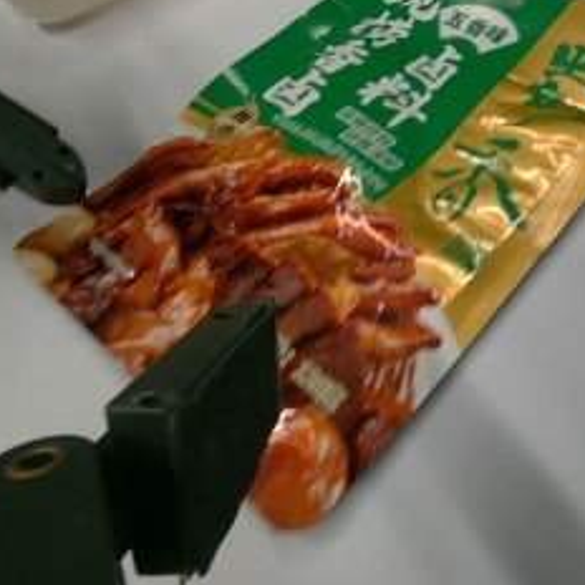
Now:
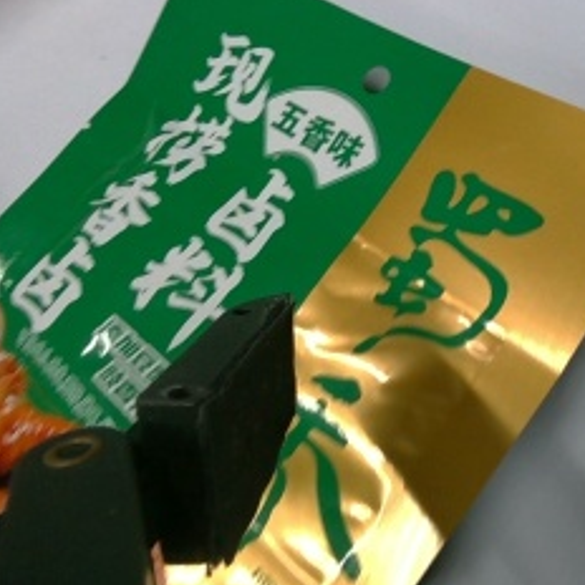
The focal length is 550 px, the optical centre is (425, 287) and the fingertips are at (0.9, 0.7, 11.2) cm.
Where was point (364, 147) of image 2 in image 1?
[509, 33]
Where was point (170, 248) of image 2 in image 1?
[381, 76]
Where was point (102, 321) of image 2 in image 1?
[339, 109]
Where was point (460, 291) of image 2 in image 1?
[576, 97]
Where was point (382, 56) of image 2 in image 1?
out of view
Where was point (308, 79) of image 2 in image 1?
out of view
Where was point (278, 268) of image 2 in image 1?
[456, 93]
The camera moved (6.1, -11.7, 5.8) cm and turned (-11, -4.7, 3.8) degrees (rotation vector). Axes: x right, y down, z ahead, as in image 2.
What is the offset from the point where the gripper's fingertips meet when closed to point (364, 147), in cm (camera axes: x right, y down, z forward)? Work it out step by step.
Same point in image 1: (509, 33)
Lens distortion: small
With the camera's turn undone = (509, 33) rotated by (11, 4.7, -3.8) degrees = (546, -123)
Disparity in y = -123 - 147 = -270 px
Pixels from centre = -123 - 287 = -410 px
Depth = (focal length * move down - pixels from centre * move ahead) / disparity = (550 * (-11.7) - (-410) * 5.8) / (-270) = (-6435 - (-2378)) / (-270) = -4057 / (-270) = 15.0 cm
Right of the camera = (x - centre x) * depth / focal length = (364 - 425) * 15.0 / 550 = -1.7 cm
Down from the camera = (y - centre y) * depth / focal length = (147 - 287) * 15.0 / 550 = -3.8 cm
From the fingertips = (right, down, depth) - fingertips = (-1.7, -3.8, 15.0) - (0.9, 0.7, 11.2) = (-2.6, -4.5, 3.8) cm
Between the fingers? no
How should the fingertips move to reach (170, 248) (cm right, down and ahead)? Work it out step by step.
Same point in image 1: (381, 76)
Lens distortion: small
With the camera's turn undone = (381, 76) rotated by (11, 4.7, -3.8) degrees = (405, -53)
Disparity in y = -53 - 248 = -301 px
Pixels from centre = -53 - 287 = -340 px
Depth = (focal length * move down - pixels from centre * move ahead) / disparity = (550 * (-11.7) - (-340) * 5.8) / (-301) = (-6435 - (-1972)) / (-301) = -4463 / (-301) = 14.8 cm
Right of the camera = (x - centre x) * depth / focal length = (170 - 425) * 14.8 / 550 = -6.9 cm
Down from the camera = (y - centre y) * depth / focal length = (248 - 287) * 14.8 / 550 = -1.0 cm
From the fingertips = (right, down, depth) - fingertips = (-6.9, -1.0, 14.8) - (0.9, 0.7, 11.2) = (-7.8, -1.7, 3.6) cm
Between the fingers? no
